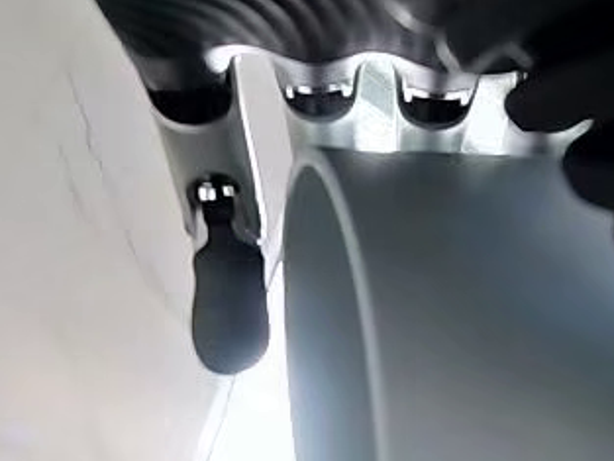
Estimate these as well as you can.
**For this image, determine the depth of point (x=562, y=332). In millimetres, please. No need to be exact. Just the number.**
86

**need distance point (x=228, y=93) to point (x=544, y=230)
In millimetres, please. No need to be exact. Just the number.**
63

**Compare the depth of point (x=454, y=132) and point (x=544, y=230). Which is farther?**
point (x=454, y=132)

**Okay, point (x=305, y=42) versus point (x=350, y=340): which one's closer to the camera?**
point (x=305, y=42)

